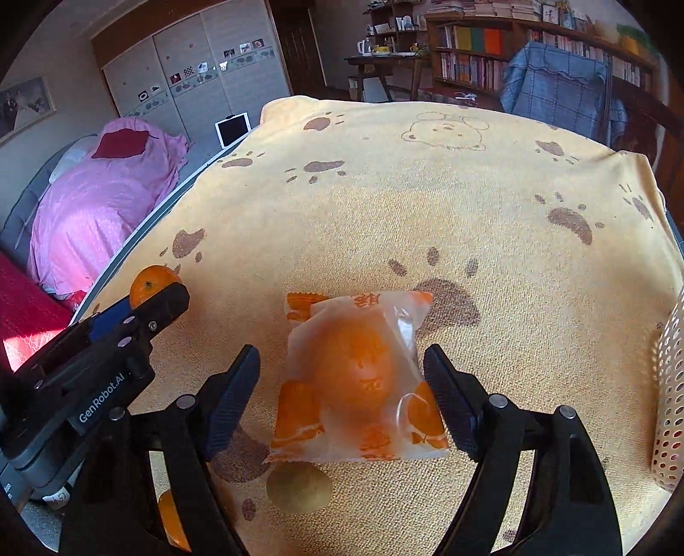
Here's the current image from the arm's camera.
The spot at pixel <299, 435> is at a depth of 0.081m.
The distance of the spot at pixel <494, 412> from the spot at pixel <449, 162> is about 0.230m.
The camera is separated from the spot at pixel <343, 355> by 0.097m.
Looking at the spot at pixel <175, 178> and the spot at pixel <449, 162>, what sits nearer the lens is the spot at pixel <449, 162>.
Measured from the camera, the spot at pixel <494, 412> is 0.064m away.
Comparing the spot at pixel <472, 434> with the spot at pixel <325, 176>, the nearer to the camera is the spot at pixel <472, 434>.
